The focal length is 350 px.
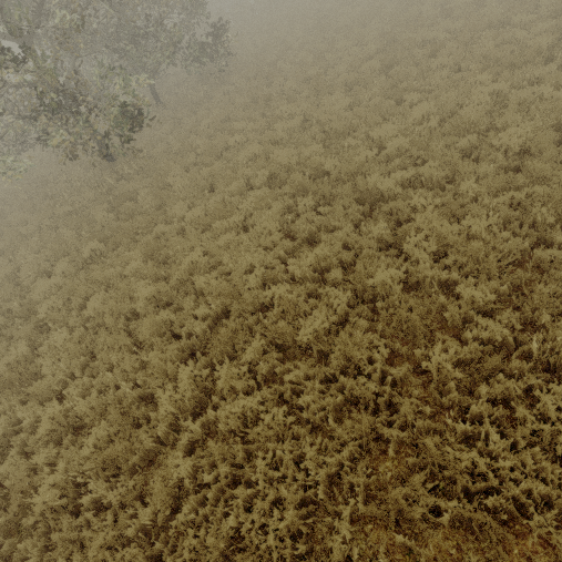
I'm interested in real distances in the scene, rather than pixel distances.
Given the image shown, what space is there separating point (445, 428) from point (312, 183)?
21.8ft

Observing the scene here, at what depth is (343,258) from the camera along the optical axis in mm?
7242

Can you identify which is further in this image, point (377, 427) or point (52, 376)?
point (52, 376)

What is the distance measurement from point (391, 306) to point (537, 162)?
13.0ft

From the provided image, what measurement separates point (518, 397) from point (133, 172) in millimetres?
14054

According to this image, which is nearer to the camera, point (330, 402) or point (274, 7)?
point (330, 402)

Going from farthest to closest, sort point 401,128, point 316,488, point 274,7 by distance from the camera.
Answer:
point 274,7 → point 401,128 → point 316,488

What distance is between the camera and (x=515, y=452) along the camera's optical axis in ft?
14.5

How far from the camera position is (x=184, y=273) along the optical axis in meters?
8.11

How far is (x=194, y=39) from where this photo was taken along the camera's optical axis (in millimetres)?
18056

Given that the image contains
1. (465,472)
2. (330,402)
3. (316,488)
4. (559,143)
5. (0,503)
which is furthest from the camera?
(559,143)

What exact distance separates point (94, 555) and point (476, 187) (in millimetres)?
8928

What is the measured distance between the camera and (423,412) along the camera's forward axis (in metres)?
4.93

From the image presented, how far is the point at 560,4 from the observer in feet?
41.4

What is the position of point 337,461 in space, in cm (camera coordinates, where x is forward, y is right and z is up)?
(462, 73, -236)

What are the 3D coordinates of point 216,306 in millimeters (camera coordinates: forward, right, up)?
(7376, -1365, -539)

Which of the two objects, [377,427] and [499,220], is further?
[499,220]

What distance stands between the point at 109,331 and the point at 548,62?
46.6 feet

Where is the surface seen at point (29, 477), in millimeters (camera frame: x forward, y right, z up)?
(5742, -4292, -3342)

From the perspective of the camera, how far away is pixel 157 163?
13.5 meters

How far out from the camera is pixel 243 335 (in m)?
6.37

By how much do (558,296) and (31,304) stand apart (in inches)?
451

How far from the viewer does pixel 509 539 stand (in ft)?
11.6
